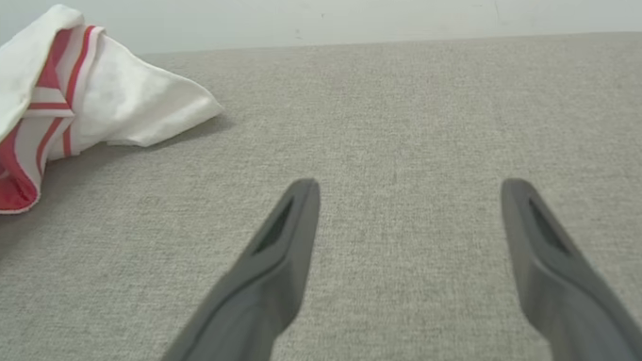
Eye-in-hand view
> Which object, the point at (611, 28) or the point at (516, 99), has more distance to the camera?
point at (611, 28)
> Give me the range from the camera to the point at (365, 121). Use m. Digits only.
0.300
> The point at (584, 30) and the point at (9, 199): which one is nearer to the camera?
point at (9, 199)
